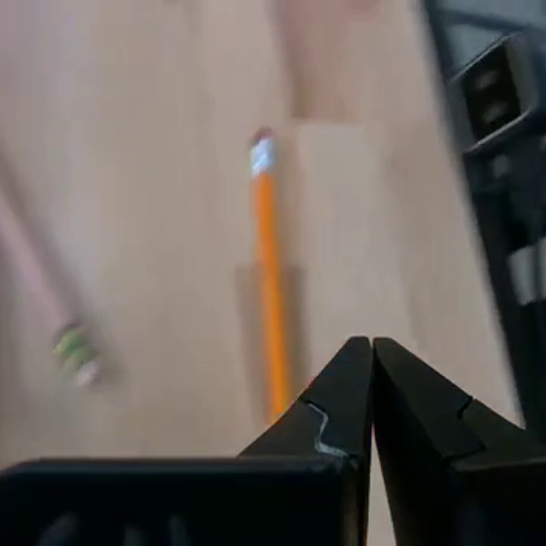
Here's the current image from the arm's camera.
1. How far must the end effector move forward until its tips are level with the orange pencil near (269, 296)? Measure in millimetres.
91
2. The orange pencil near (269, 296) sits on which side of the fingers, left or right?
left
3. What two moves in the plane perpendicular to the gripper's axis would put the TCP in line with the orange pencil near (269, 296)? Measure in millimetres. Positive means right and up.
(-38, -21)
